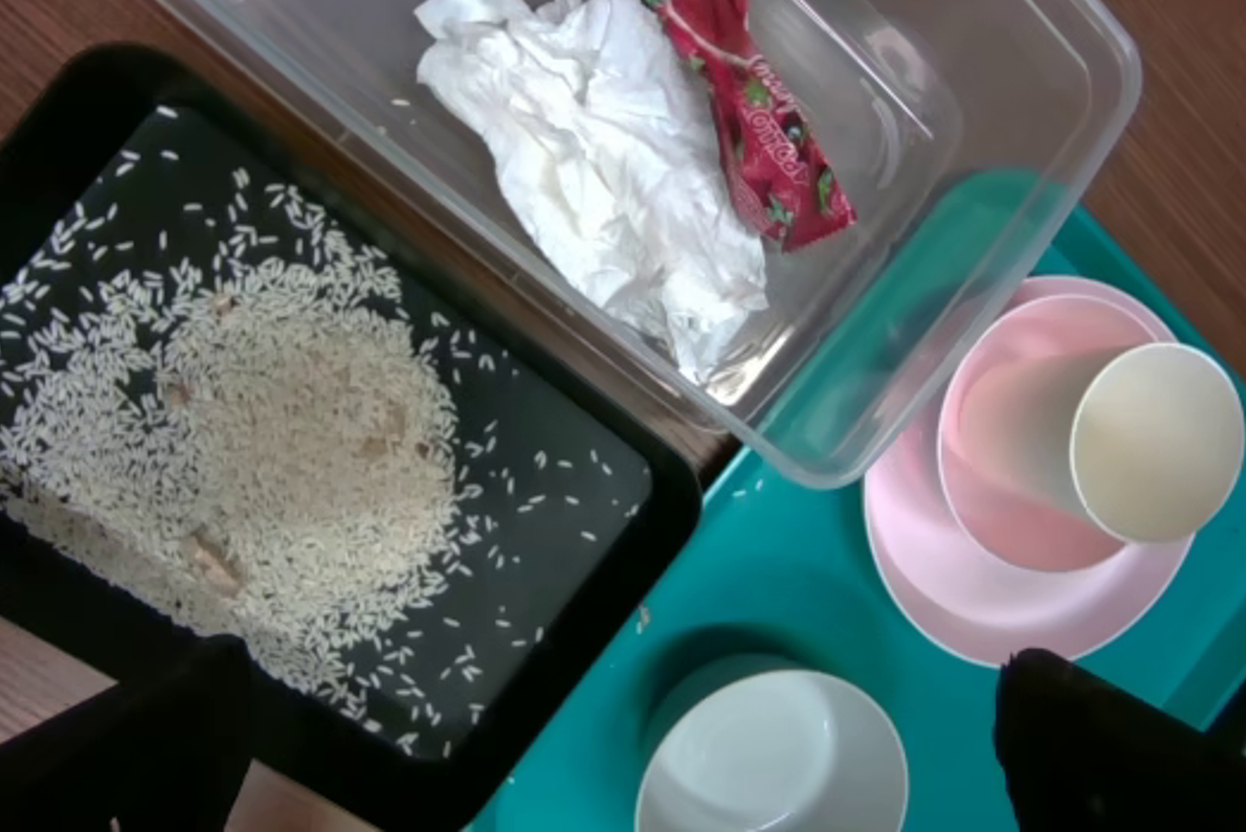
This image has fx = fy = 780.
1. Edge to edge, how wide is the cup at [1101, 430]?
68 mm
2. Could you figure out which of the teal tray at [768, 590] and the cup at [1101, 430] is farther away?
the teal tray
